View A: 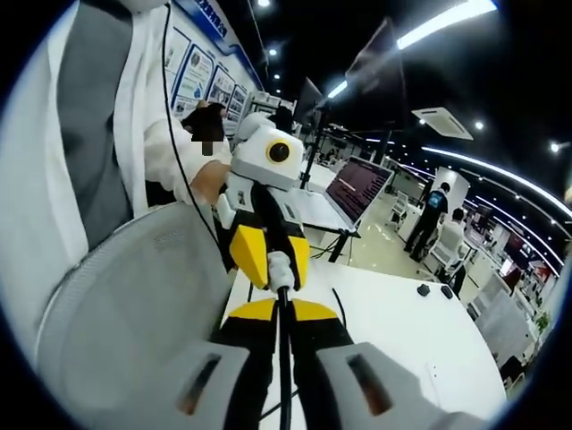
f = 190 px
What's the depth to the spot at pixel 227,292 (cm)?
42.2 centimetres
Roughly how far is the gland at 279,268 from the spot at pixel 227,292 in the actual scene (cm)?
35.8 centimetres
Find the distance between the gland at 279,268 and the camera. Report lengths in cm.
12.9 centimetres
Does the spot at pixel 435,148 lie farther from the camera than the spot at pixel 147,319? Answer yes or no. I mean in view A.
yes
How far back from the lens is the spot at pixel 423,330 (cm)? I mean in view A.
43.4 centimetres
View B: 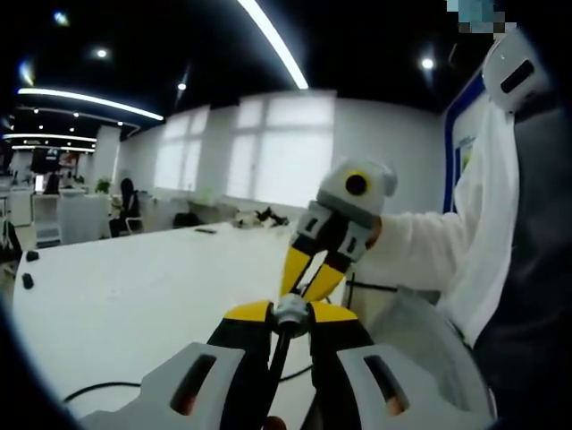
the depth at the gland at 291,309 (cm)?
9.9 centimetres
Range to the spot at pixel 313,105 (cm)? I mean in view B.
235.3 centimetres
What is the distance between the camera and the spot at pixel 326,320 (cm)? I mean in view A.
7.9 centimetres
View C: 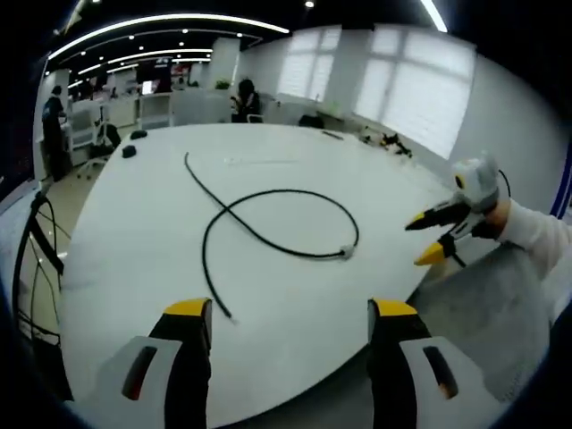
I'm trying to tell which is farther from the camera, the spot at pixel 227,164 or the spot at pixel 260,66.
the spot at pixel 260,66
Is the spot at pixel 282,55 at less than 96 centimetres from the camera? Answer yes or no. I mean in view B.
no
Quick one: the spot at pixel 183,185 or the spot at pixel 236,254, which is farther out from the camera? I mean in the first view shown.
the spot at pixel 183,185
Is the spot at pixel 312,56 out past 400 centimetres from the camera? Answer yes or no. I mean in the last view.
no
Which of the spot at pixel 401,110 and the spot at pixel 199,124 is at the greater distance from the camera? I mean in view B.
the spot at pixel 199,124
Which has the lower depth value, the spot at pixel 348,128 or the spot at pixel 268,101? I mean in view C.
the spot at pixel 348,128
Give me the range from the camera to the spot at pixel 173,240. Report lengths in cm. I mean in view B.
98.1 centimetres
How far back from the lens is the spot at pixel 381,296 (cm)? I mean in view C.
28.6 centimetres
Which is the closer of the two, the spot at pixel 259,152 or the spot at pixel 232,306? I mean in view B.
the spot at pixel 232,306
